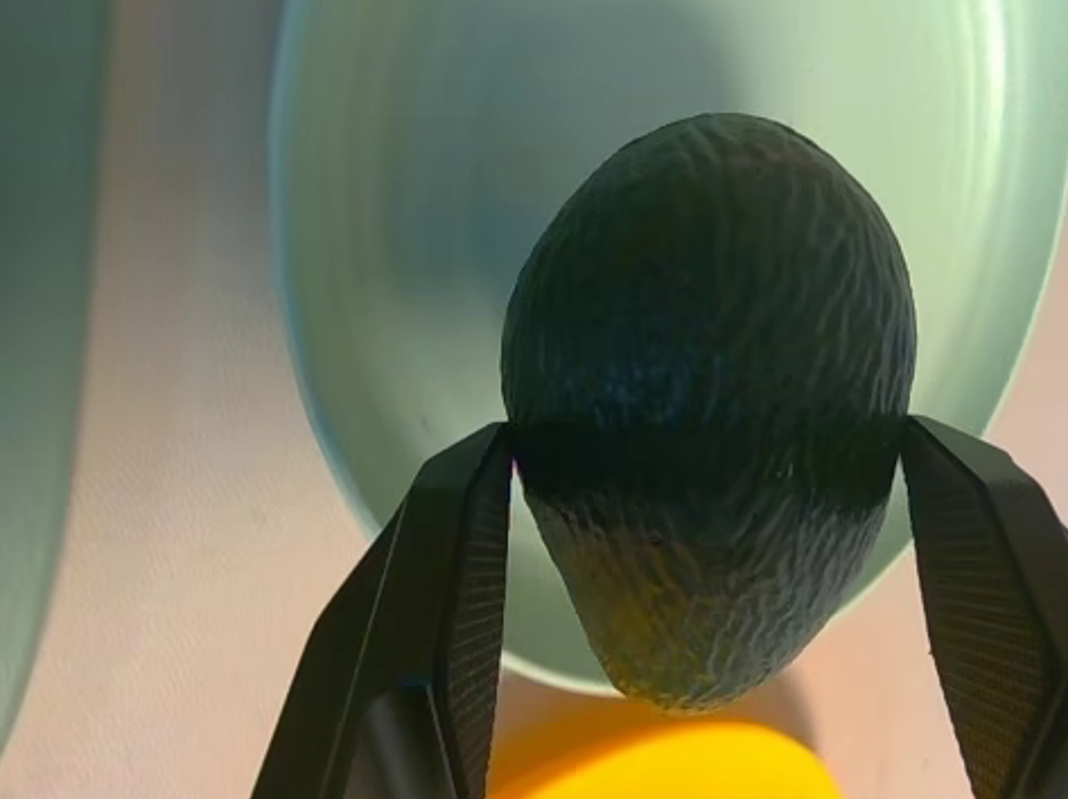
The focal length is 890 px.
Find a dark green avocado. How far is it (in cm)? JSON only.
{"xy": [710, 328], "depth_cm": 10.1}
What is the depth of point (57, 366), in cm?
11.3
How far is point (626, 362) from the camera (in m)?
0.10
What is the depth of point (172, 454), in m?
0.12
